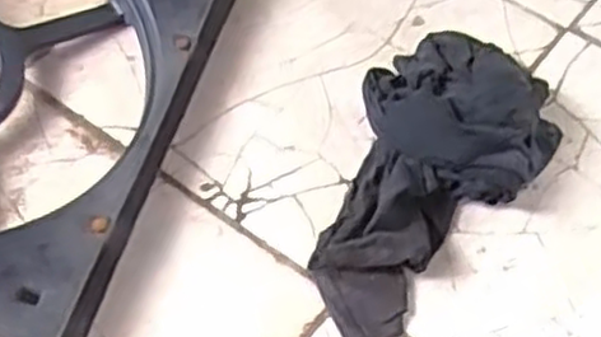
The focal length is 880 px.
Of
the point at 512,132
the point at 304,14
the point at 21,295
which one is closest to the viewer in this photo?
the point at 21,295

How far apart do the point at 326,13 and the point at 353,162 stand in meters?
0.198

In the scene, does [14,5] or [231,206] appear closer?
[231,206]

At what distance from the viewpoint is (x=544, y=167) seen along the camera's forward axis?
2.707 feet

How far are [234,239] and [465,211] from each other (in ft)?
0.688

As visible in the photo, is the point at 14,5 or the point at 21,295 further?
the point at 14,5

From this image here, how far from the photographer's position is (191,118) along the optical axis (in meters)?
0.850

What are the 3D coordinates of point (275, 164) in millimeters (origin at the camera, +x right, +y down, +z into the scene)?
(-23, -3, 835)

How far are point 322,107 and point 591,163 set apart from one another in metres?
0.264

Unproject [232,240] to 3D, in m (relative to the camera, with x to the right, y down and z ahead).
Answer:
(-0.061, 0.065, 0.791)

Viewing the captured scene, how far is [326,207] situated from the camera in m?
0.814

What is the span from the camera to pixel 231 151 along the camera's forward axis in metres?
0.838

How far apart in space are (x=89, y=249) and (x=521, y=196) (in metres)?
0.386

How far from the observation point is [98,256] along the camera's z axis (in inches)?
28.89

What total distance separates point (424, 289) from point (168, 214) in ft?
0.794

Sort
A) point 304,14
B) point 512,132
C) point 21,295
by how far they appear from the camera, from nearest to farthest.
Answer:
point 21,295 < point 512,132 < point 304,14

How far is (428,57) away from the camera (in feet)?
2.864

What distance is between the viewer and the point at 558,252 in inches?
30.54

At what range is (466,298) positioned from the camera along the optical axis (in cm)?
75.1

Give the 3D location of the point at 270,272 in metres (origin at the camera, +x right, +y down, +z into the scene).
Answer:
(-0.026, 0.091, 0.771)

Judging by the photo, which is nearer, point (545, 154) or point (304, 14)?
point (545, 154)

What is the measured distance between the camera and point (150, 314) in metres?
0.748

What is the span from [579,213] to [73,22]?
536 millimetres
